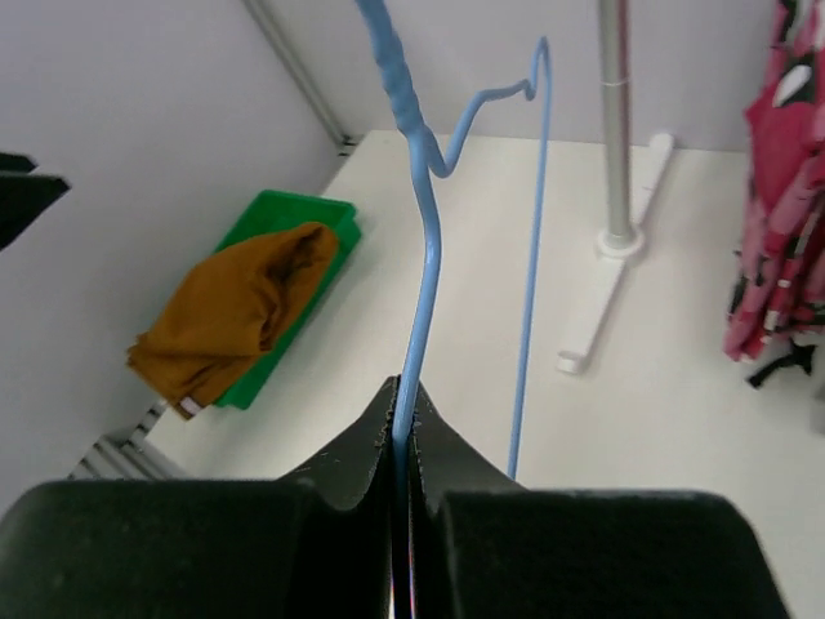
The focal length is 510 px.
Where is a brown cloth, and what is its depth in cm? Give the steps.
Pixel: (245, 295)
Endpoints: (157, 389), (311, 223)
Apparent size = √((311 − 157)² + (389 − 223)²) = 226 px
True size ≈ 31.6 cm
Depth = focal length × true size ÷ apparent size = 510 × 31.6 ÷ 226 = 71.3 cm
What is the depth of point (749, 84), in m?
0.570
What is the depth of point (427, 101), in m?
0.858
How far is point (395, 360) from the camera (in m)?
0.685
